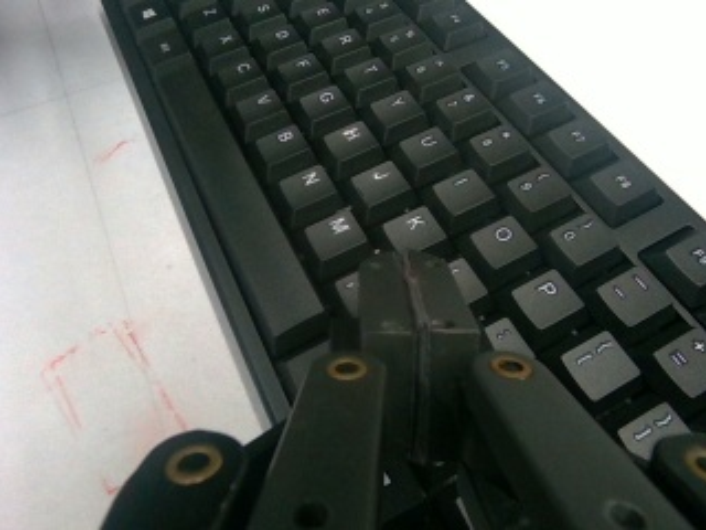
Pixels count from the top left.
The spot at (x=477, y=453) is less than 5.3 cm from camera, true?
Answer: Nope.
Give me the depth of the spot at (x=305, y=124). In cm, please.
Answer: 15.6 cm.
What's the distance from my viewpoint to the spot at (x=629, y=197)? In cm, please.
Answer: 13.1 cm.
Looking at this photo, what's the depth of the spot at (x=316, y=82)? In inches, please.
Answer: 6.4 in.
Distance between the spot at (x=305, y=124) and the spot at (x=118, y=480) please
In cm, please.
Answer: 11.5 cm.
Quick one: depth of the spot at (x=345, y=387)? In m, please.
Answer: 0.067 m.
